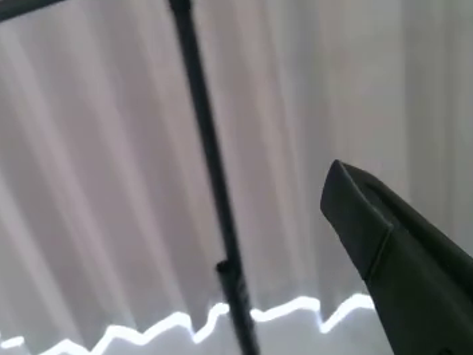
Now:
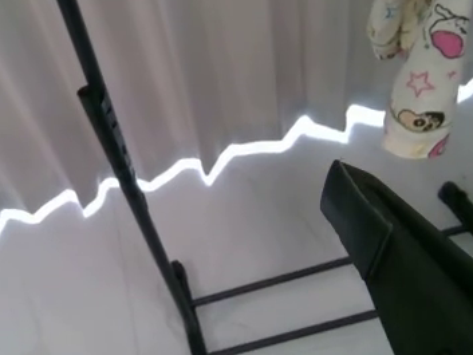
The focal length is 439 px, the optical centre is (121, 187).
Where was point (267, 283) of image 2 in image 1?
out of view
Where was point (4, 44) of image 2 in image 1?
[144, 183]
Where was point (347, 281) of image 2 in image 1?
out of view
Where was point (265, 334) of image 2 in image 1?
out of view
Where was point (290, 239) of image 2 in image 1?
out of view
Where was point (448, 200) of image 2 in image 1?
out of view
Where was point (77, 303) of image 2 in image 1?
out of view
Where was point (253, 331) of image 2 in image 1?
out of view
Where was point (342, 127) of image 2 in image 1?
out of view
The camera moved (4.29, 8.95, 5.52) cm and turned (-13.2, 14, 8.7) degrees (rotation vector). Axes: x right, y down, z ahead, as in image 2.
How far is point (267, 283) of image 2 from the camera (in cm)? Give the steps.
In image 1: out of view, so can't triangulate
Depth by eye ≈ 107.9 cm
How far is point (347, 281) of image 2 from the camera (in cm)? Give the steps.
In image 1: out of view, so can't triangulate
Depth by eye ≈ 103.1 cm
